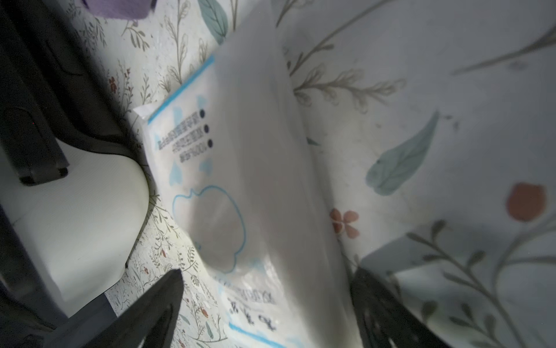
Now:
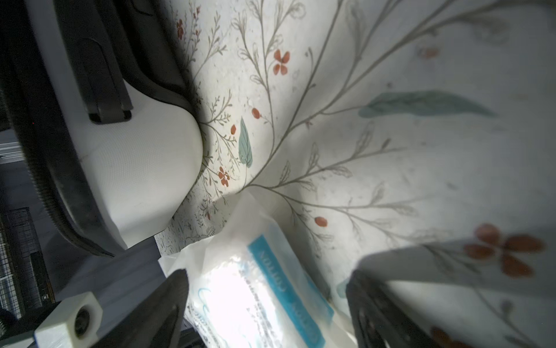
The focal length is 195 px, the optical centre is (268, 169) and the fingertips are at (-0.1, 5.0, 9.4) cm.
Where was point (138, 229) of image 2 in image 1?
[85, 286]
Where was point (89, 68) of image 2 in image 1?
[18, 135]
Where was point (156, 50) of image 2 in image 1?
[90, 106]
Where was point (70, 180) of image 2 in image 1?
[3, 246]
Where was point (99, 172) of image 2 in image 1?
[35, 232]
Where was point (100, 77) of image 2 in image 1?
[31, 142]
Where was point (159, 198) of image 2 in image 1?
[105, 247]
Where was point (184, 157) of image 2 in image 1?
[128, 201]
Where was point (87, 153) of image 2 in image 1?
[20, 216]
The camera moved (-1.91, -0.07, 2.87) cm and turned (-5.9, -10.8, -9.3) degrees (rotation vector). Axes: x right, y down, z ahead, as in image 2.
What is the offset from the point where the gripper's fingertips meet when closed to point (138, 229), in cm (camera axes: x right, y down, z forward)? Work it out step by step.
Same point in image 1: (85, 286)
Lens distortion: small
Corrected for the turn = (85, 286) rotated by (5.9, 10.8, 9.3) degrees = (139, 224)
Parallax in y = 224 - 229 = -5 px, too small to triangulate
Depth by eye ~ 19.0 cm
Right of the camera ~ -12.6 cm
Down from the camera ~ 5.5 cm
Offset = (right, down, depth) - fingertips = (-12.6, 5.5, 19.0) - (-0.1, 5.0, 9.4) = (-12.5, 0.5, 9.6) cm
Between the fingers? no
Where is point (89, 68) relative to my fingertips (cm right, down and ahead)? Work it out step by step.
Same point in image 1: (18, 135)
Lens distortion: small, but non-square pixels can throw off triangulation
Depth by eye ~ 11.7 cm
Right of the camera ~ -10.7 cm
Down from the camera ~ -5.7 cm
Offset = (right, down, depth) - fingertips = (-10.7, -5.7, 11.7) - (-0.1, 5.0, 9.4) = (-10.6, -10.7, 2.3) cm
Between the fingers? no
